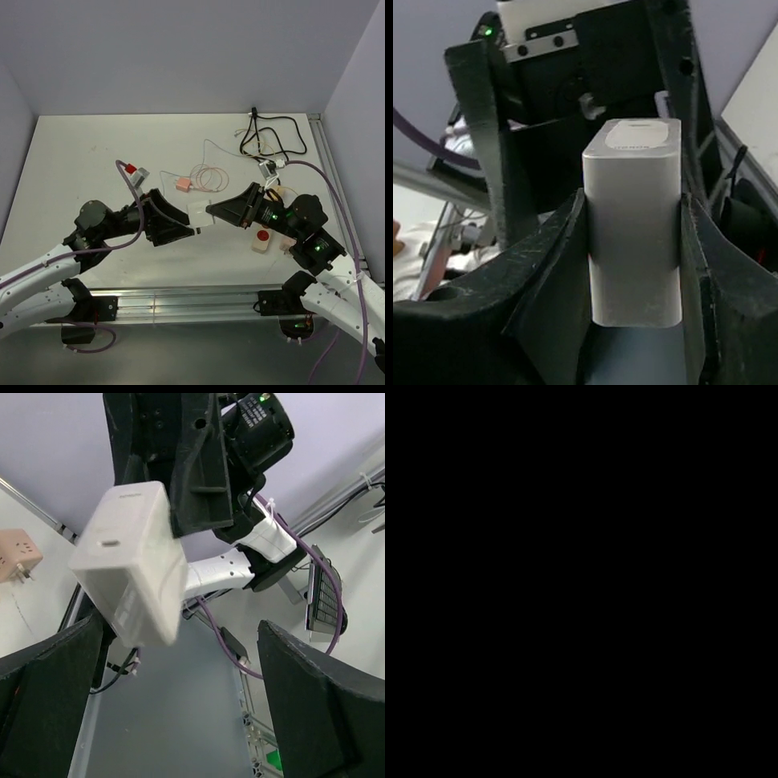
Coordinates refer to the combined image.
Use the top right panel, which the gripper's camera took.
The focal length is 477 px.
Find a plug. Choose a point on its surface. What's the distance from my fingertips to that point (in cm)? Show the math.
Where the fingertips would meet: pixel (634, 205), depth ≈ 14.9 cm
Plug: pixel (633, 240), depth ≈ 13.9 cm
Ahead = object depth − fingertip depth = 13.9 − 14.9 = -1.0 cm
Right of the fingertips ≈ 0.0 cm
Down from the fingertips ≈ 0.9 cm
Straight-line distance = √(ahead² + right² + down²) = √((-1.0)² + 0.0² + 0.9²) = 1.3 cm
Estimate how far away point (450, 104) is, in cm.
75.2
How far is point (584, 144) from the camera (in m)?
0.257
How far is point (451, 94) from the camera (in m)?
0.747
